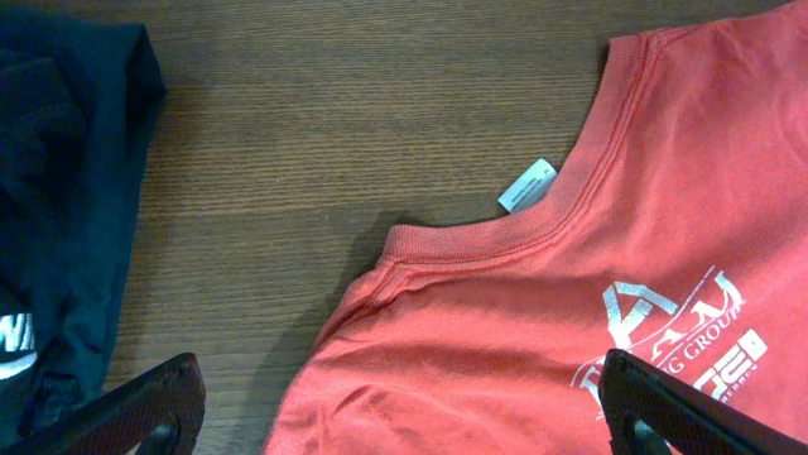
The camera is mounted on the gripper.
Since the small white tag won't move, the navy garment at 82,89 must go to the right in the image to meet it.
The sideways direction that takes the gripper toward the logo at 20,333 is left.
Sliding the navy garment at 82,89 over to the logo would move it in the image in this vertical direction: down.
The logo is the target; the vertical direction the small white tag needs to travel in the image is down.
